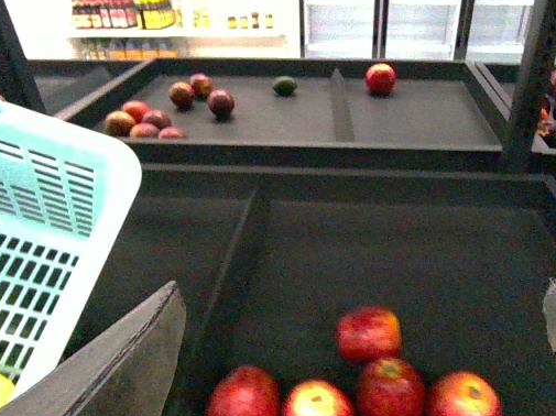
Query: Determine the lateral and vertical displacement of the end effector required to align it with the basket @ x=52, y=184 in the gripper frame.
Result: left by 0.264 m / down by 0.130 m
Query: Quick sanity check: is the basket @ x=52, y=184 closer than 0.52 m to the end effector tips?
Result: yes
